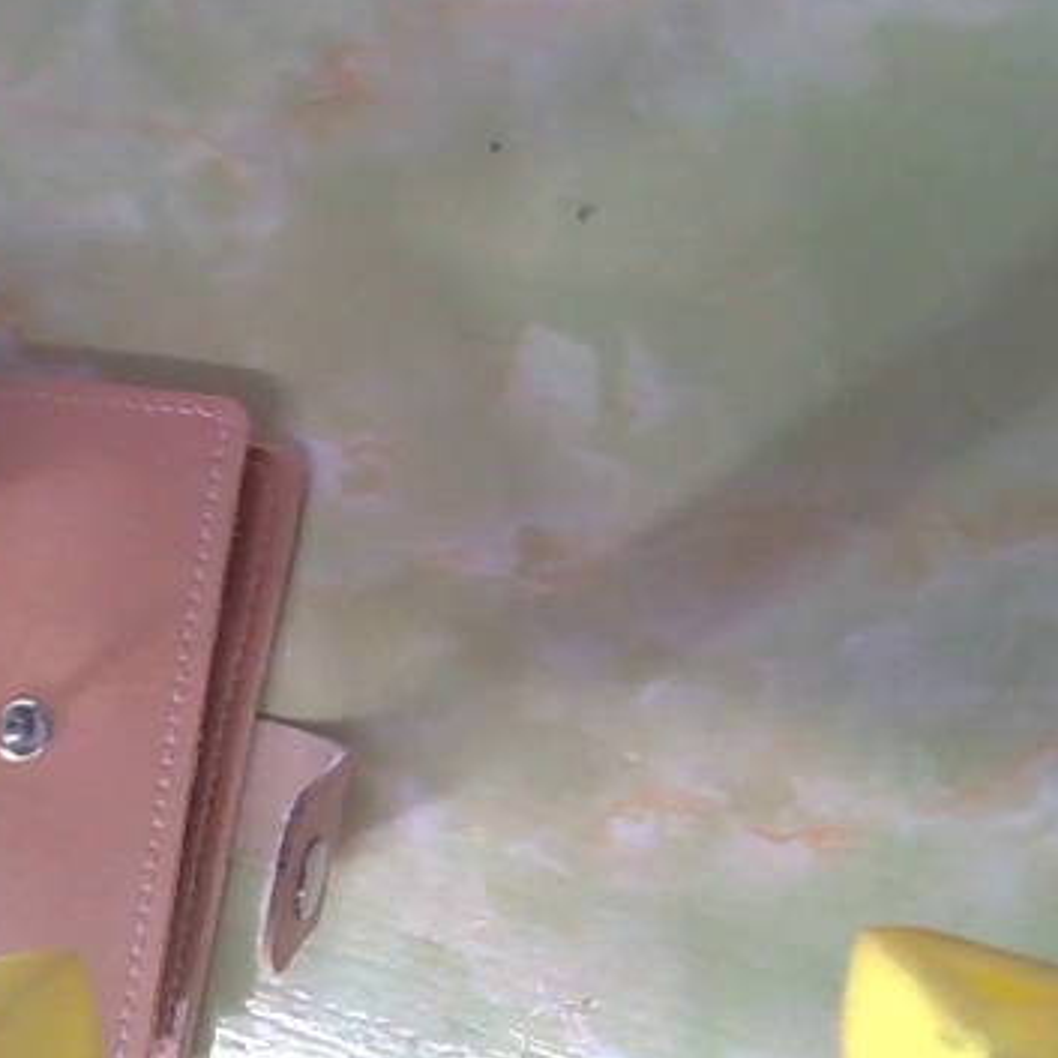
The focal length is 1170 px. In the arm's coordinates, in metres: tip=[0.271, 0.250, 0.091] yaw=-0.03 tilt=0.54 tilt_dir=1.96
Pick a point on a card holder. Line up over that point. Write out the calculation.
Card holder: pixel (55, 747)
Where the gripper would land: (592, 818)
Offset right in the image ≈ -0.076 m
Offset up in the image ≈ 0.012 m
Image right, in the arm's axes = (cos(yaw), sin(yaw)) = (cos(-0.03), sin(-0.03)) = (1.000, -0.030)
Image up, in the arm's axes = (-sin(yaw), cos(yaw)) = (0.030, 1.000)
Move = offset right * image right + offset up * image up = -0.076 * (1.000, -0.030) + 0.012 * (0.030, 1.000) = (-0.076, 0.014) m
Target = tip + move = (0.271, 0.250) + (-0.076, 0.014) = (0.195, 0.264) m
Length of the move = sqrt((-0.076)^2 + 0.014^2) = 0.077 m
Lined up to begin with (within 0.02 m)? 0.077 >= 0.02, so no
